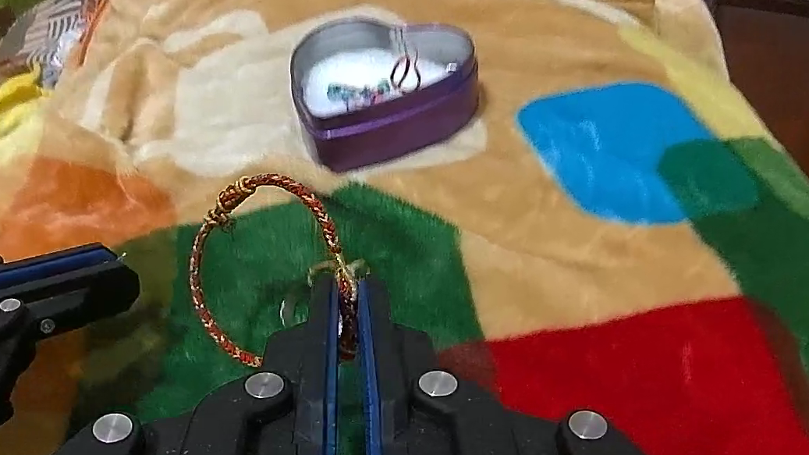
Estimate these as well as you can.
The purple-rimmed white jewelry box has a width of 90 mm.
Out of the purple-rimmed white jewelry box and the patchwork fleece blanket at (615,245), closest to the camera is the patchwork fleece blanket.
